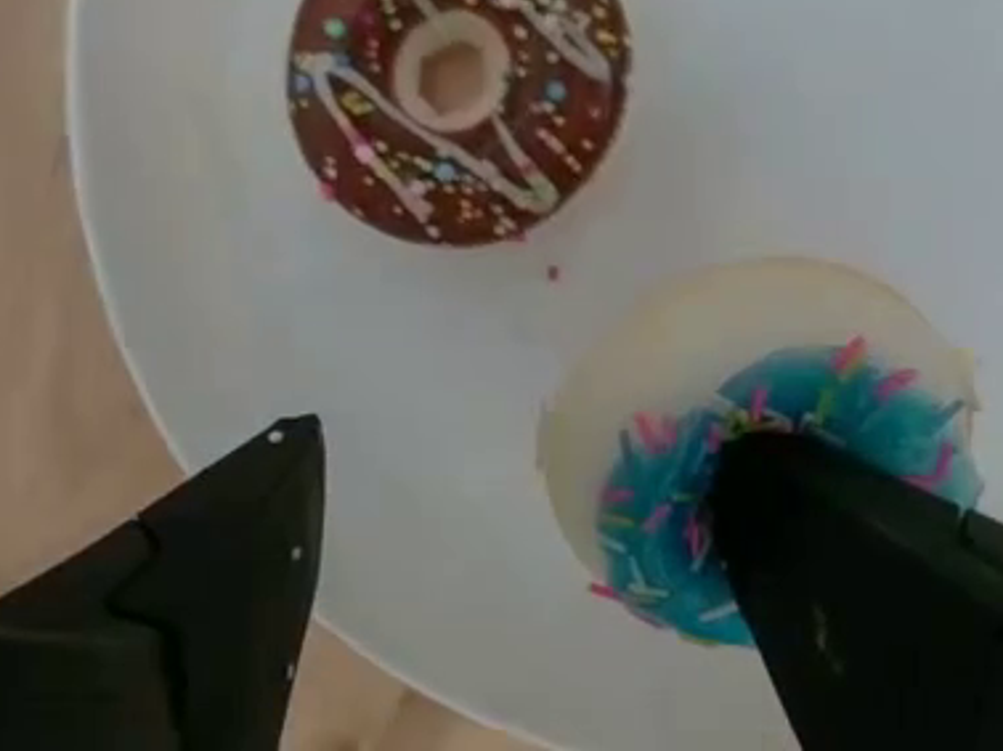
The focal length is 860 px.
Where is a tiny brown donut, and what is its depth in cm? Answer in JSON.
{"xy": [460, 30], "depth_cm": 11.2}
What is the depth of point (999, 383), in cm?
13.1
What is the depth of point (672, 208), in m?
0.130
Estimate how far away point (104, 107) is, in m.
0.120
